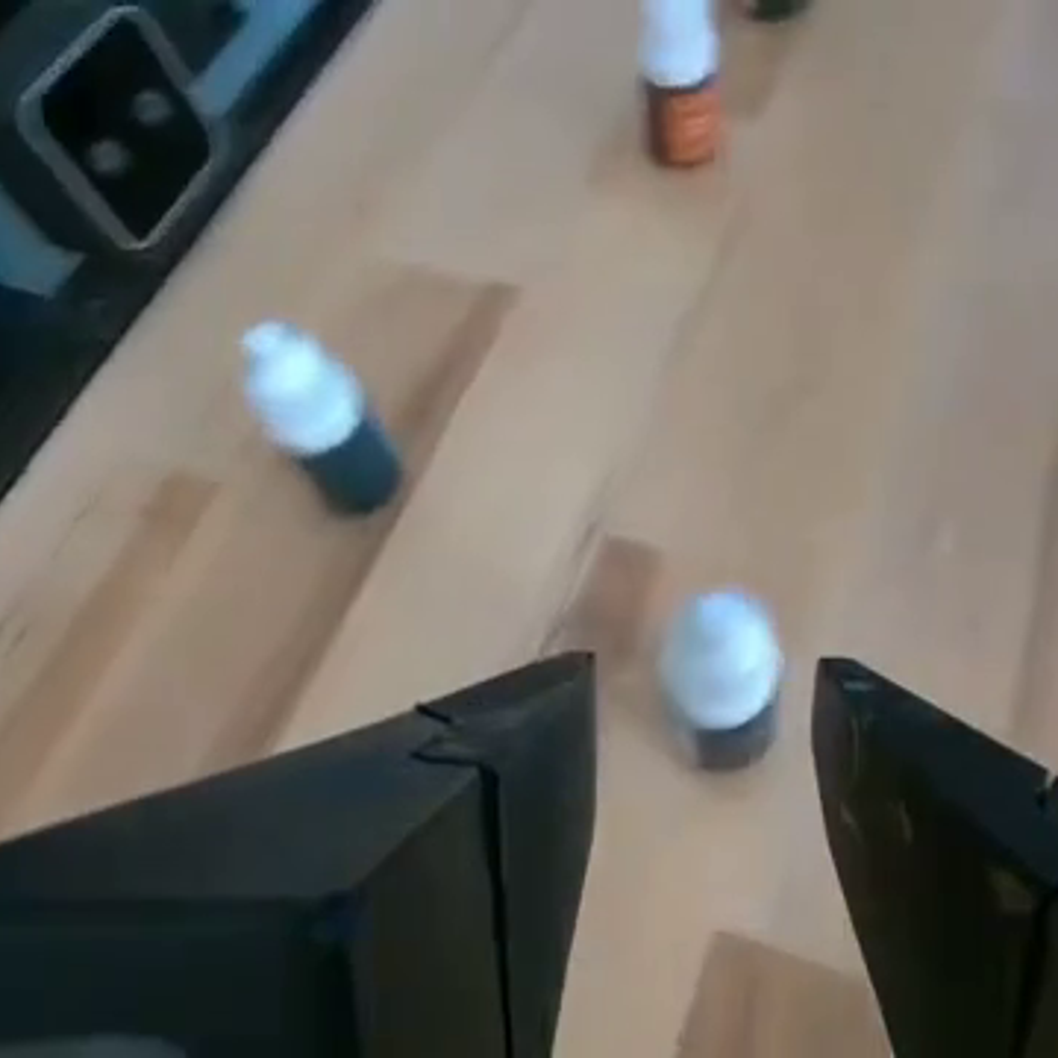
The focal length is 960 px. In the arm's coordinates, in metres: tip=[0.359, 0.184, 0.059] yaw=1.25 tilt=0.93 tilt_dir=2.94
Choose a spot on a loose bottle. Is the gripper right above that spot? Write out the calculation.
Loose bottle: pixel (718, 674)
Where the gripper would land: (748, 843)
Gap right in the picture: about -0.002 m
Gap up in the picture: about 0.014 m
Picture right, in the arm's axes = (cos(yaw), sin(yaw)) = (cos(1.25), sin(1.25)) = (0.315, 0.949)
Picture up, in the arm's axes = (-sin(yaw), cos(yaw)) = (-0.949, 0.315)
Move = gap right * picture right + gap up * picture up = -0.002 * (0.315, 0.949) + 0.014 * (-0.949, 0.315) = (-0.014, 0.003) m
Target = tip + move = (0.359, 0.184) + (-0.014, 0.003) = (0.345, 0.187) m
Length of the move = sqrt((-0.014)^2 + 0.003^2) = 0.014 m
Lined up (within 0.02 m)? 0.014 < 0.02, so yes
